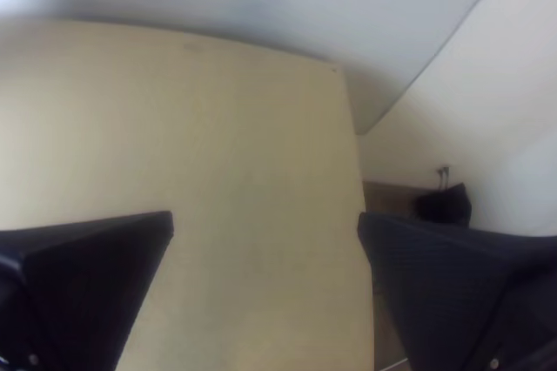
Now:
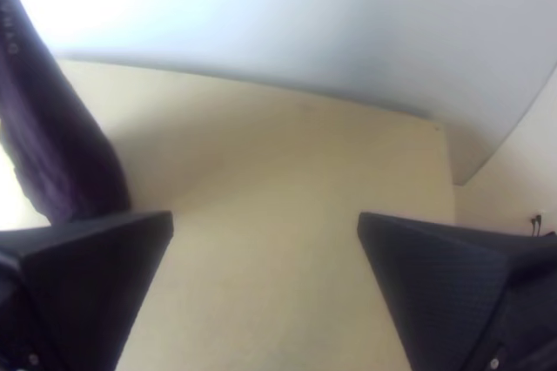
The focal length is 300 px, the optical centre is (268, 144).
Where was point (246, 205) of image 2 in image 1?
[128, 152]
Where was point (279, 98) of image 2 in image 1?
[164, 40]
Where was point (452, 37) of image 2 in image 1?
out of view
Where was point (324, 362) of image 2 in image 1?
[234, 323]
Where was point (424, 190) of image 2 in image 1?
[322, 129]
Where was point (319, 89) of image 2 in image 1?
[209, 34]
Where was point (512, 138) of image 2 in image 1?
[416, 86]
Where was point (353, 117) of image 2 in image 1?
[243, 56]
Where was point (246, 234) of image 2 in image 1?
[130, 184]
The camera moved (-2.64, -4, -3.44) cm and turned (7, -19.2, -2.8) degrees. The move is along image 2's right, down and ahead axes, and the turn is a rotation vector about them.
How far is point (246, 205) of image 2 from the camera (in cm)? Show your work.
Same point in image 1: (128, 152)
Lens distortion: too large to triangulate
Depth by eye: about 46.7 cm
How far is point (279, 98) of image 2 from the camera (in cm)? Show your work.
Same point in image 1: (164, 40)
Lens distortion: too large to triangulate
Depth by eye: about 60.4 cm
